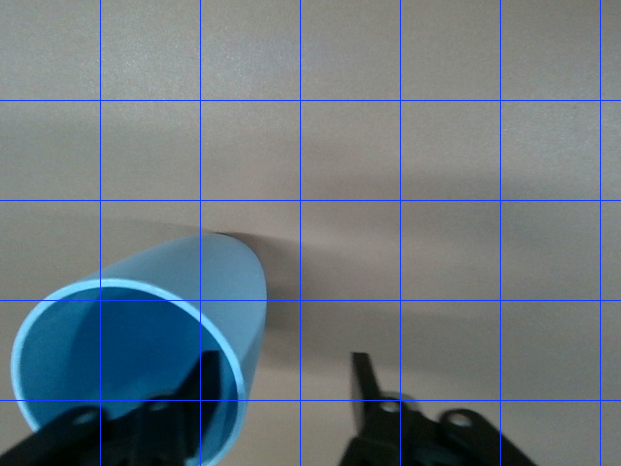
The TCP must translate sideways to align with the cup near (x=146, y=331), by 71 mm to the left.
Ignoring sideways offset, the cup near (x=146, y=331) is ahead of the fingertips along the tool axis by 22 mm.
